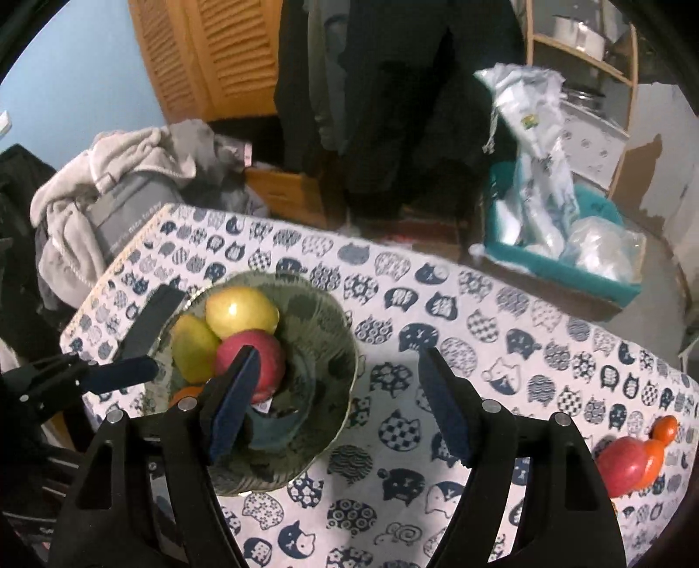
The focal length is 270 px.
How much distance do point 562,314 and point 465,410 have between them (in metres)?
0.276

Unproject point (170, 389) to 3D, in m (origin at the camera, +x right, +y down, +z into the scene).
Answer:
(-0.208, 0.132, 0.269)

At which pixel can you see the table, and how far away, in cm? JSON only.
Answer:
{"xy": [481, 350], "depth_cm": 24.0}

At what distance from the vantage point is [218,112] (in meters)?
0.683

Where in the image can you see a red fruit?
[625,463]

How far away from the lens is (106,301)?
0.363 meters

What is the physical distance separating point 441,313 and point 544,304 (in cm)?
13.4

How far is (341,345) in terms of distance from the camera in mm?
278

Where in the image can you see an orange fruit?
[662,431]

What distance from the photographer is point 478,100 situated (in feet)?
1.069

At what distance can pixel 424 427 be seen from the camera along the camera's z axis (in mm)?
201

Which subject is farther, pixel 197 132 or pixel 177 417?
pixel 197 132

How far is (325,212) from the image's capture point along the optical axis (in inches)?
32.27

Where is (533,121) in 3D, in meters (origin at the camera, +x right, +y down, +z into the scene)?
(0.301, -0.248, 0.277)

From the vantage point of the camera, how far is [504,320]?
254 mm

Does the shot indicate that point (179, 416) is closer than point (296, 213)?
Yes

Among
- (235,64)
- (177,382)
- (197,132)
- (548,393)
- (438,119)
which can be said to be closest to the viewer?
(548,393)

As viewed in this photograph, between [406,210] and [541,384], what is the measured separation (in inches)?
25.45

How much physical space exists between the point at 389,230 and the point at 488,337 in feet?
1.813

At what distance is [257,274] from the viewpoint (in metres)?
0.324
